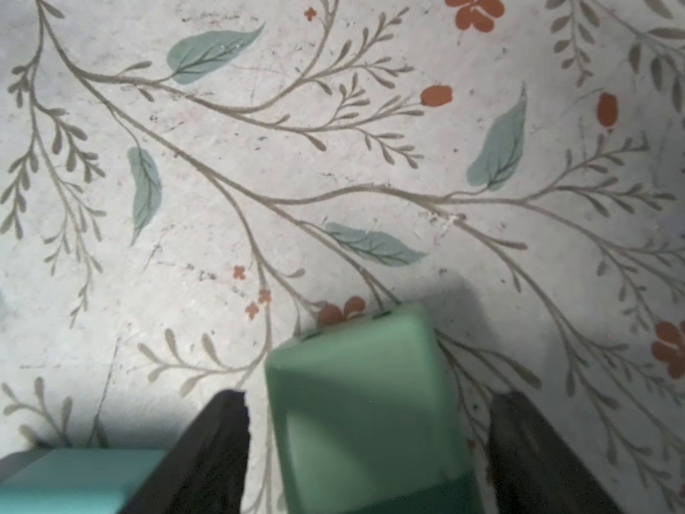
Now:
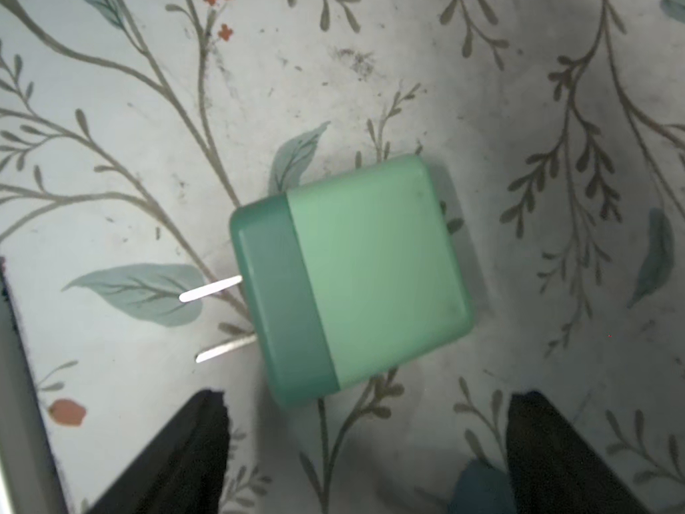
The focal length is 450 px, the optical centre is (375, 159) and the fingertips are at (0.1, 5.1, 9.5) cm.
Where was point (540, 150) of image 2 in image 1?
[18, 155]
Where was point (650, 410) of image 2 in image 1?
[177, 323]
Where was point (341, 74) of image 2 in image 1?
out of view
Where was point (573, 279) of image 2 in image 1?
[77, 247]
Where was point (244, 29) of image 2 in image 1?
out of view
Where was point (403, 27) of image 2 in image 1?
out of view
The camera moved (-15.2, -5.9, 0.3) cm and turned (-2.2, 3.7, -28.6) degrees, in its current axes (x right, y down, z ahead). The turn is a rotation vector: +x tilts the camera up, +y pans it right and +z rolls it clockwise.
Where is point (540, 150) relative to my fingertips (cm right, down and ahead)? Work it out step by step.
Match in image 1: (18, 155)
Lens distortion: small
Without the rotation = (18, 155) rotated by (2.2, -3.7, 28.6) degrees = (19, -51)
Parallax in x = 19 - 540 = -521 px
Pixels from centre = 19 - 375 = -356 px
Depth = (focal length * move right - pixels from centre * move ahead) / parallax = (450 * (-15.2) - (-356) * 0.3) / (-521) = (-6840 - (-106.8)) / (-521) = -6733.2 / (-521) = 12.9 cm
Right of the camera = (x - centre x) * depth / focal length = (540 - 375) * 12.9 / 450 = 4.7 cm
Down from the camera = (y - centre y) * depth / focal length = (150 - 159) * 12.9 / 450 = -0.3 cm
From the fingertips = (right, down, depth) - fingertips = (4.7, -0.3, 12.9) - (0.1, 5.1, 9.5) = (4.6, -5.4, 3.4) cm
Between the fingers? no
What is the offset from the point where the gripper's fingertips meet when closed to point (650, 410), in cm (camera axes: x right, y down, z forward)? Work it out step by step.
Match in image 1: (177, 323)
Lens distortion: small
Without the rotation = (177, 323) rotated by (2.2, -3.7, 28.6) degrees = (92, 185)
Parallax in x = 92 - 650 = -558 px
Pixels from centre = 92 - 375 = -283 px
Depth = (focal length * move right - pixels from centre * move ahead) / parallax = (450 * (-15.2) - (-283) * 0.3) / (-558) = (-6840 - (-84.9)) / (-558) = -6755.1 / (-558) = 12.1 cm
Right of the camera ~ 7.5 cm
Down from the camera ~ 6.3 cm
From the fingertips = (right, down, depth) - fingertips = (7.5, 6.3, 12.1) - (0.1, 5.1, 9.5) = (7.4, 1.2, 2.6) cm
Between the fingers? no
